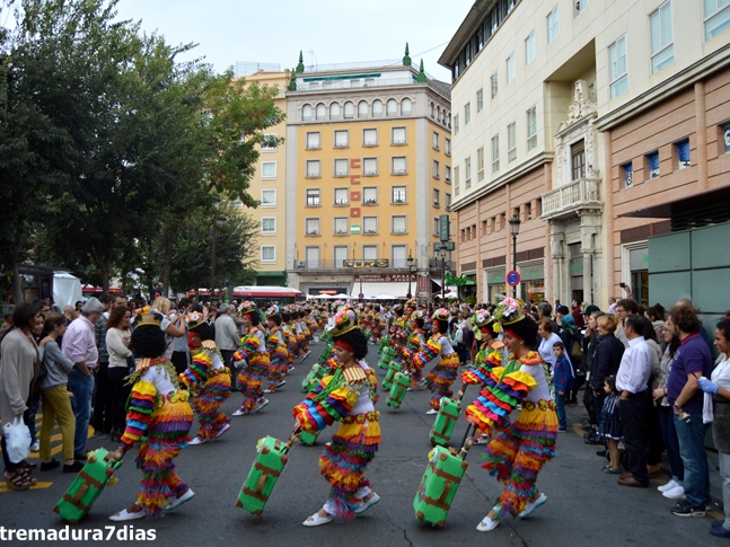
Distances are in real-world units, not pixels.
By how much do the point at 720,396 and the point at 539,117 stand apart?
24.1 metres

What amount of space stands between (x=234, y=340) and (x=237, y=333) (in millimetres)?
177

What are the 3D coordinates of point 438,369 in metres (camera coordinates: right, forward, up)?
(1.28, 11.55, -1.68)

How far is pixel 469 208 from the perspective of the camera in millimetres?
39445

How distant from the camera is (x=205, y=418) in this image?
9.07m

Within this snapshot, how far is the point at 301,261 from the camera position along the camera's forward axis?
6090 centimetres

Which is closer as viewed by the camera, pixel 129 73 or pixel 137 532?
pixel 137 532

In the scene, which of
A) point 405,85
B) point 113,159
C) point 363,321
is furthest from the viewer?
point 405,85

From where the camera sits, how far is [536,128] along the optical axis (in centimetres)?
2844

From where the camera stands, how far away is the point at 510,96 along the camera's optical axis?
103 feet

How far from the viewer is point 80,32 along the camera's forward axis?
18.0 m

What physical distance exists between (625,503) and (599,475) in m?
1.12

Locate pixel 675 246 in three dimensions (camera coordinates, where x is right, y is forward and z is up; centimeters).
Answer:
(472, 1004, 41)

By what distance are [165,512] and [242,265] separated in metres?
38.4

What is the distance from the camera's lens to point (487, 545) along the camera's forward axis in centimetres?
524

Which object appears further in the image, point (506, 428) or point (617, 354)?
point (617, 354)

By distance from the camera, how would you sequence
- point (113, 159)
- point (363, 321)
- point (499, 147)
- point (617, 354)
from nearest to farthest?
1. point (617, 354)
2. point (113, 159)
3. point (363, 321)
4. point (499, 147)

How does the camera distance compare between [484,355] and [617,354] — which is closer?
[617,354]

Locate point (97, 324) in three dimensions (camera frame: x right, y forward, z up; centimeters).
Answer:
(-386, 948, -73)

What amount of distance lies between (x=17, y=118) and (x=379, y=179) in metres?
45.9

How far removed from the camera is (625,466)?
7698 millimetres

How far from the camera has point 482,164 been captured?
36383 millimetres

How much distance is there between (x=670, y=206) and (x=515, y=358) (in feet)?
20.9
